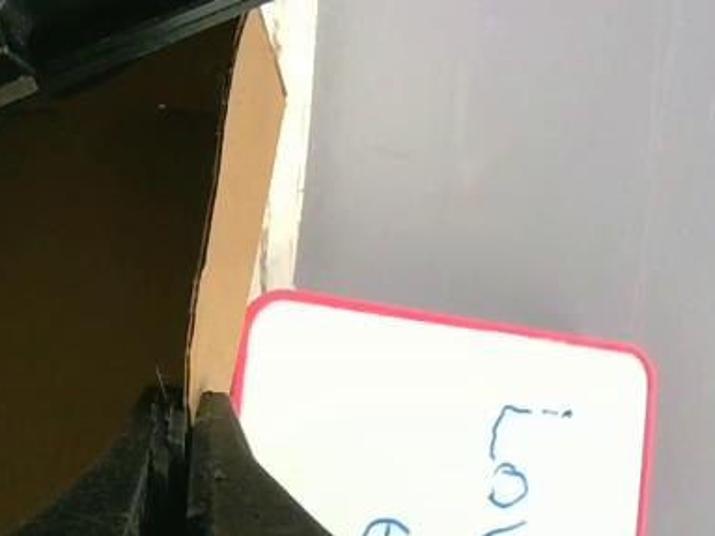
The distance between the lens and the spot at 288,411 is 42.5 centimetres.
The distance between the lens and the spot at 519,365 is 50.9 centimetres.
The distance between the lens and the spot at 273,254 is 54.6 centimetres.
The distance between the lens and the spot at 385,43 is 61.1 centimetres.
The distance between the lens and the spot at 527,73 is 59.4 centimetres.
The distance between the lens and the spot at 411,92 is 61.1 centimetres.
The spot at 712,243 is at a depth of 58.2 centimetres.
